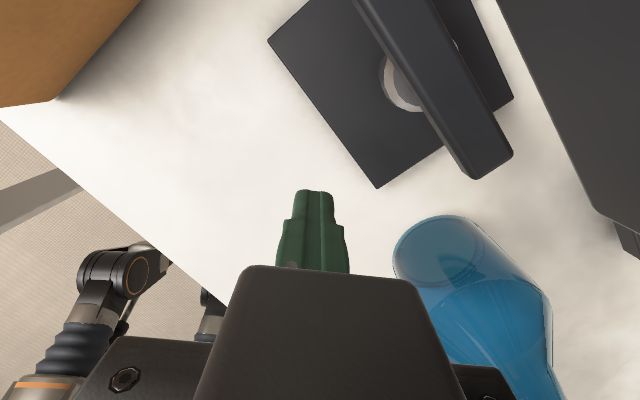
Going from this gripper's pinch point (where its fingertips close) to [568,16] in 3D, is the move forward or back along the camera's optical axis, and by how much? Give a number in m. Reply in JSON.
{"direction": "back", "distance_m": 0.105}

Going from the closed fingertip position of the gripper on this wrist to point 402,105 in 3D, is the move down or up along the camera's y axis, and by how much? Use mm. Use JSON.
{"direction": "up", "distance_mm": 57}

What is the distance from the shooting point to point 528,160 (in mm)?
267

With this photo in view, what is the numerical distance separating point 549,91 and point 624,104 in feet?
0.074

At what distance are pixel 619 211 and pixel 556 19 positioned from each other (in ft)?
0.229

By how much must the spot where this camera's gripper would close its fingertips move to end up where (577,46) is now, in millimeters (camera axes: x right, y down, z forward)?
(64, -38, -101)

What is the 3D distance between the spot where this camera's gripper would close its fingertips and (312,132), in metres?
0.106

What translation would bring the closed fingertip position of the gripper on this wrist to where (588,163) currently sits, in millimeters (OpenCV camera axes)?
(91, -14, -76)

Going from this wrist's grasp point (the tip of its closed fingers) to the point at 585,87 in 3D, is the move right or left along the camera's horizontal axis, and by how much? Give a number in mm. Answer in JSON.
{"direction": "right", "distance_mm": 72}

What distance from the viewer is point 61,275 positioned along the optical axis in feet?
4.081

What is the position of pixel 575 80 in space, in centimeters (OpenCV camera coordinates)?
(6.6, -3.1, 7.5)

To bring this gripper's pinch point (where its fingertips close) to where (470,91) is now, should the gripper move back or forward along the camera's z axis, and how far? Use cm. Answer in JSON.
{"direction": "back", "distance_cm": 2.5}

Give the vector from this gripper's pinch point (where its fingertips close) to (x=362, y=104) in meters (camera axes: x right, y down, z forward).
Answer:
(0.038, -0.078, 0.059)

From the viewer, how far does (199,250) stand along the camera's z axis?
1.008 ft

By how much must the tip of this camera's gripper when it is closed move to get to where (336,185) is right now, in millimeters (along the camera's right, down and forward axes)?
(20, -16, 108)

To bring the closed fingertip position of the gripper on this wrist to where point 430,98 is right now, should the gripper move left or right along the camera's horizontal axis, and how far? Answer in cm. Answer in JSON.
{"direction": "right", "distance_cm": 6.0}

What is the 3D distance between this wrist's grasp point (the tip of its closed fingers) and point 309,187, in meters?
0.110

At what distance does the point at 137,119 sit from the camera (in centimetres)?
24.9

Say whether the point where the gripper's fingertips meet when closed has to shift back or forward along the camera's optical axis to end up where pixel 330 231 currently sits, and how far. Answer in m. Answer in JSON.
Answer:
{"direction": "back", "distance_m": 0.044}
